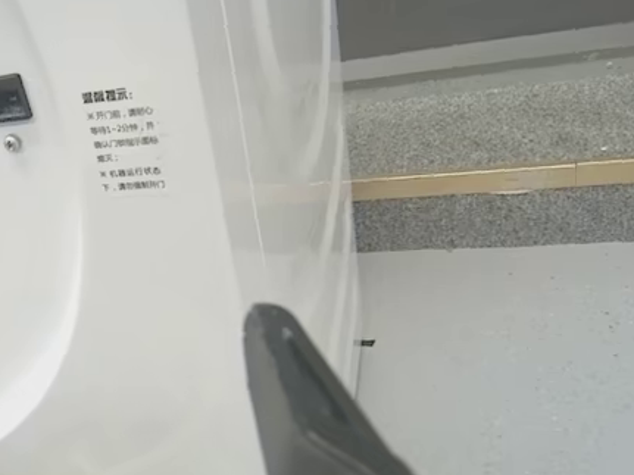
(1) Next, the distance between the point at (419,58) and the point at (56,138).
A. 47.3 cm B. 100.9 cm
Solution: B. 100.9 cm
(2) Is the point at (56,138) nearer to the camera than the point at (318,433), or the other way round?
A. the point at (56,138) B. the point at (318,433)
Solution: B. the point at (318,433)
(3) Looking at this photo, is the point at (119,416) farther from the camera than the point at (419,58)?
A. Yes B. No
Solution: B. No
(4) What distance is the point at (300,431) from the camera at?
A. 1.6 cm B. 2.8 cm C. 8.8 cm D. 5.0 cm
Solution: C. 8.8 cm
